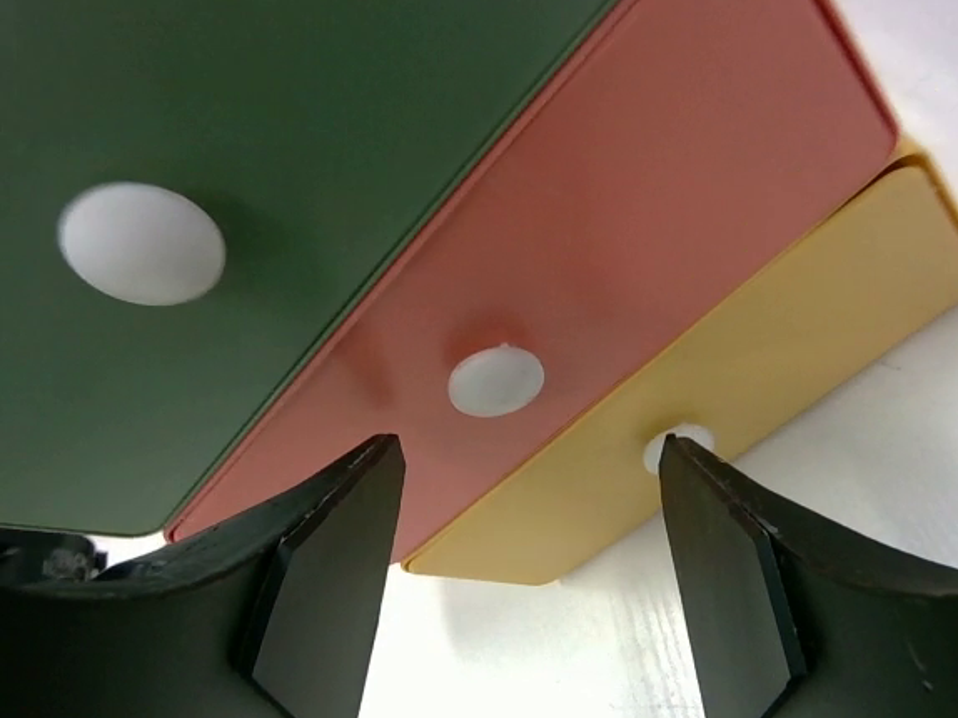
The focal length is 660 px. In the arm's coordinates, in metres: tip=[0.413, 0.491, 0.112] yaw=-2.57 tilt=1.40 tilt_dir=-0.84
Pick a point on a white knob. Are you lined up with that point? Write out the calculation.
White knob: pixel (139, 242)
Where the gripper would land if it went straight down: (740, 524)
Error right in the picture: about 0.001 m
Error up in the picture: about 0.010 m
Picture right, in the arm's axes = (cos(yaw), sin(yaw)) = (cos(-2.57), sin(-2.57)) = (-0.841, -0.541)
Picture up, in the arm's axes = (-sin(yaw), cos(yaw)) = (0.541, -0.841)
Move = error right * picture right + error up * picture up = 0.001 * (-0.841, -0.541) + 0.010 * (0.541, -0.841) = (0.005, -0.009) m
Goal = tip + move = (0.413, 0.491) + (0.005, -0.009) = (0.418, 0.482) m
Length of the move = sqrt(0.005^2 + (-0.009)^2) = 0.010 m
Lined up (within 0.02 m)? 0.010 < 0.02, so yes
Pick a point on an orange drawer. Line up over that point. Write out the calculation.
Orange drawer: pixel (713, 121)
Where the gripper would land if it went straight down: (740, 524)
Error right in the picture: about 0.064 m (measured parallel to the ground, though from here the point appears left of the landing spot)
Error up in the picture: about 0.037 m
Picture right, in the arm's axes = (cos(yaw), sin(yaw)) = (cos(-2.57), sin(-2.57)) = (-0.841, -0.541)
Picture up, in the arm's axes = (-sin(yaw), cos(yaw)) = (0.541, -0.841)
Move = error right * picture right + error up * picture up = 0.064 * (-0.841, -0.541) + 0.037 * (0.541, -0.841) = (-0.034, -0.066) m
Goal = tip + move = (0.413, 0.491) + (-0.034, -0.066) = (0.379, 0.425) m
Length of the move = sqrt((-0.034)^2 + (-0.066)^2) = 0.074 m
Lined up before the move (within 0.02 m)? 0.074 >= 0.02, so no
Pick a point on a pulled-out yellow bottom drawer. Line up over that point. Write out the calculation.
Pulled-out yellow bottom drawer: pixel (895, 257)
Where the gripper would land if it went straight down: (740, 524)
Error right in the picture: about 0.074 m
Error up in the picture: about 0.044 m
Picture right, in the arm's axes = (cos(yaw), sin(yaw)) = (cos(-2.57), sin(-2.57)) = (-0.841, -0.541)
Picture up, in the arm's axes = (-sin(yaw), cos(yaw)) = (0.541, -0.841)
Move = error right * picture right + error up * picture up = 0.074 * (-0.841, -0.541) + 0.044 * (0.541, -0.841) = (-0.038, -0.077) m
Goal = tip + move = (0.413, 0.491) + (-0.038, -0.077) = (0.375, 0.414) m
Length of the move = sqrt((-0.038)^2 + (-0.077)^2) = 0.086 m
Lined up before the move (within 0.02 m)? 0.086 >= 0.02, so no
